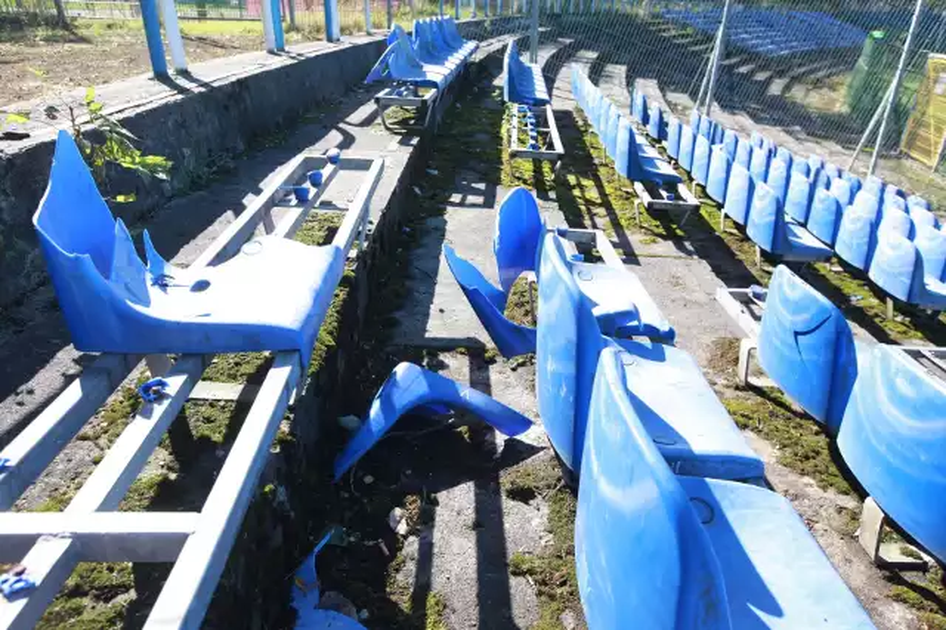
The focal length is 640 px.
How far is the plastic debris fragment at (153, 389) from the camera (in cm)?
191.5
